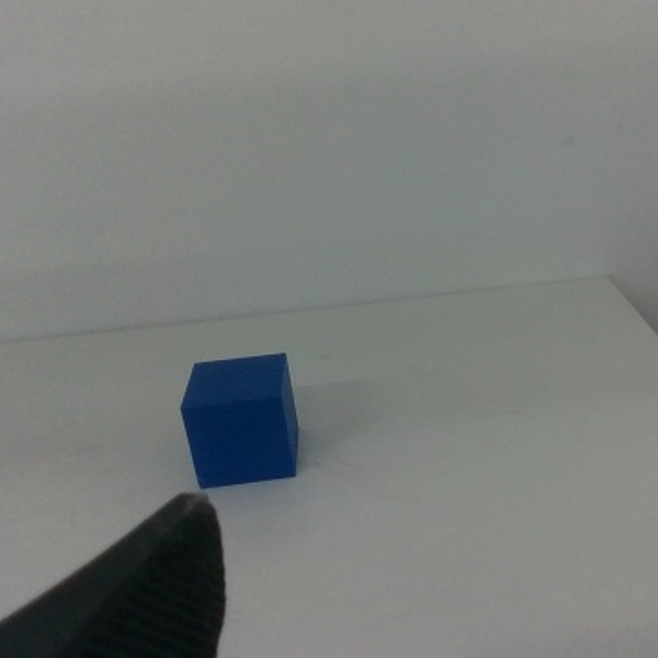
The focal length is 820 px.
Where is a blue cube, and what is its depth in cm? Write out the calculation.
Location: (240, 421)
Edges: (231, 358), (247, 481)
Size in the image = √((247 − 231)² + (481 − 358)²) = 124 px
Actual size ≈ 7.0 cm
Depth = focal length × actual size / size in the image = 820 × 7.0 / 124 = 46.3 cm
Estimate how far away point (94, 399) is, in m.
0.551
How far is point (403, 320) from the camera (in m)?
0.633
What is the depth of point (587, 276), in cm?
68.3
